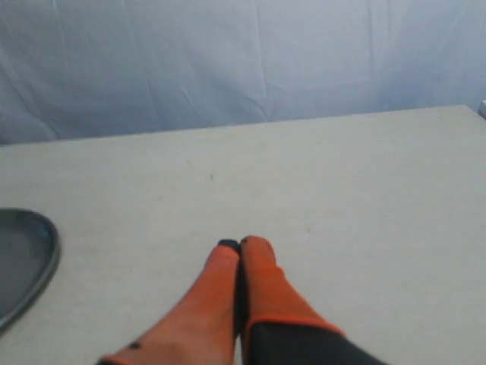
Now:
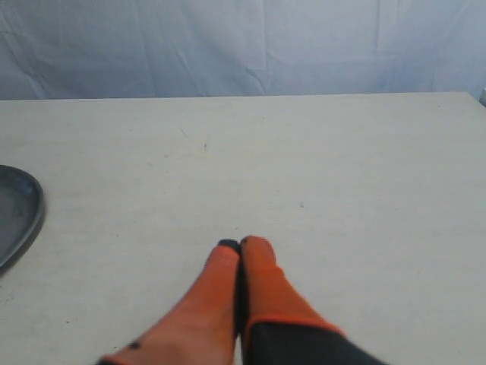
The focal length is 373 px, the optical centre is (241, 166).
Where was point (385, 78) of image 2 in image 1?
[383, 97]
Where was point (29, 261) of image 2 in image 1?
[47, 301]
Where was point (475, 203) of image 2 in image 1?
[481, 215]
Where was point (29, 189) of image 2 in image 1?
[45, 232]
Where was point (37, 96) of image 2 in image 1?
[48, 138]
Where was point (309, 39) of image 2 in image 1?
[305, 66]
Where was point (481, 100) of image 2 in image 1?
[480, 112]
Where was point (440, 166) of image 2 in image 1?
[443, 180]
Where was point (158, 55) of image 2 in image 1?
[161, 91]
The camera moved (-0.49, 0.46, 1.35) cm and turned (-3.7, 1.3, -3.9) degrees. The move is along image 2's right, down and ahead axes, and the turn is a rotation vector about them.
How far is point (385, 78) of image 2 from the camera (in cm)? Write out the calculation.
Match in image 1: (383, 97)
Lens distortion: small
Without the rotation = (383, 97) rotated by (3.7, -1.3, 3.9) degrees = (380, 82)
Parallax in x = 380 - 385 = -5 px, too small to triangulate
Depth by eye: about 76.9 cm
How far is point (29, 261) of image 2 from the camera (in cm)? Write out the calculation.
Match in image 1: (47, 301)
Lens distortion: small
Without the rotation = (47, 301) rotated by (3.7, -1.3, 3.9) degrees = (32, 262)
Parallax in x = 32 - 29 = 3 px, too small to triangulate
Depth by eye: about 36.8 cm
